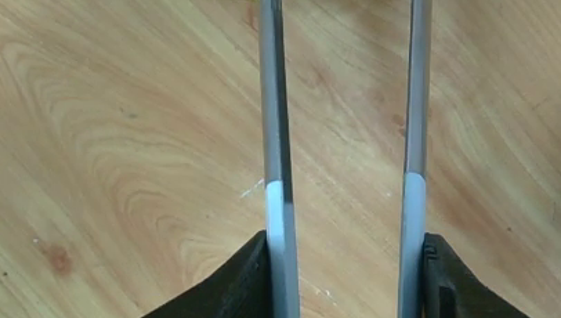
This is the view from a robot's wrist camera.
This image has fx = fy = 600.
Along the camera's viewing axis, the spot at (554, 112) is 20.6 cm out.
Along the optical axis, the spot at (122, 197) is offset behind the spot at (521, 284) by 5.3 cm.
The spot at (122, 197) and the spot at (78, 152) sit about 2.8 cm from each other.
The range from the camera to the spot at (78, 152) is 27.5 cm.
